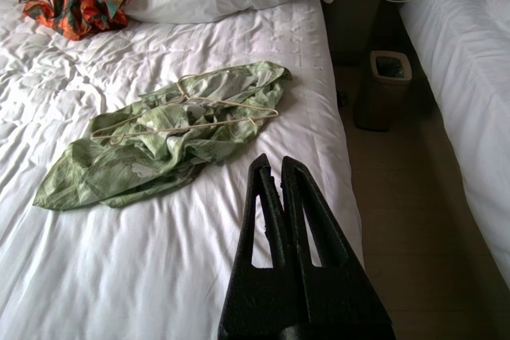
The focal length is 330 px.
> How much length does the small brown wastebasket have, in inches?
about 14.5 inches
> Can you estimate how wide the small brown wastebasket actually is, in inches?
about 7.5 inches
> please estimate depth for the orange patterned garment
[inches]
about 37.8 inches
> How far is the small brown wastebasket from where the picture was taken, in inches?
about 56.2 inches
